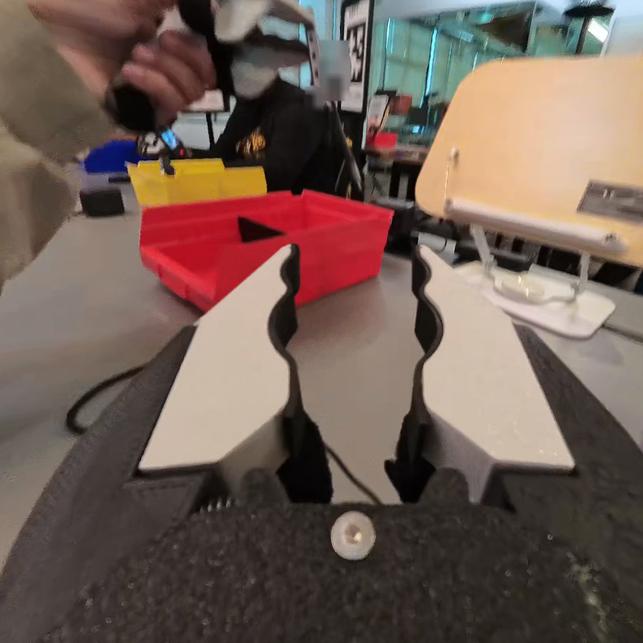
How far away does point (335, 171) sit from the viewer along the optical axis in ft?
4.835

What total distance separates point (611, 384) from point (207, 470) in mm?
423

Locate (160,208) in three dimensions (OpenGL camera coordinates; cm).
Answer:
(-21.5, 15.6, -51.0)

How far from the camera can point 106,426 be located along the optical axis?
0.247 ft

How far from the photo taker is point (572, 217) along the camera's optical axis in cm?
38.1

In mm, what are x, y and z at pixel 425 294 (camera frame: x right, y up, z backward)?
(30, 8, -101)

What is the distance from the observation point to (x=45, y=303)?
483mm

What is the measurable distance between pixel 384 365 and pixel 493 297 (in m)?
0.245

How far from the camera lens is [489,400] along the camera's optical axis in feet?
0.235

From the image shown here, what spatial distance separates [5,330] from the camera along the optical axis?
429 millimetres

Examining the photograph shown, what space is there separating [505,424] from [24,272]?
683mm

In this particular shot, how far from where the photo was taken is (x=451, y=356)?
0.082 meters

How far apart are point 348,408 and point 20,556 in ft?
0.901

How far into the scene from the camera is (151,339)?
0.415 metres

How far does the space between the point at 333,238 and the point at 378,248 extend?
108mm

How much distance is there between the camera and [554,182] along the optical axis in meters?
0.397

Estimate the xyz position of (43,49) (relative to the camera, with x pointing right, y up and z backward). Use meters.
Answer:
(-0.164, 0.163, -0.221)

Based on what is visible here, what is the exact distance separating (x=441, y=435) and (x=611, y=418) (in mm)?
33
